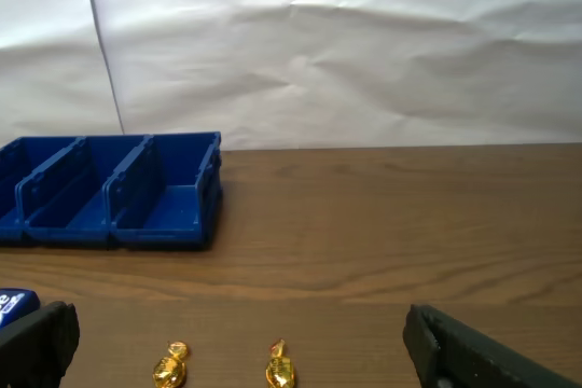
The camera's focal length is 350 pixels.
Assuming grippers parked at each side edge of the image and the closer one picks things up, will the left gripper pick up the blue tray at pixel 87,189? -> yes
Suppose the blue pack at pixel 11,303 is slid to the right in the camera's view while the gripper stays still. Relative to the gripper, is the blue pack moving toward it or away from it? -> toward it
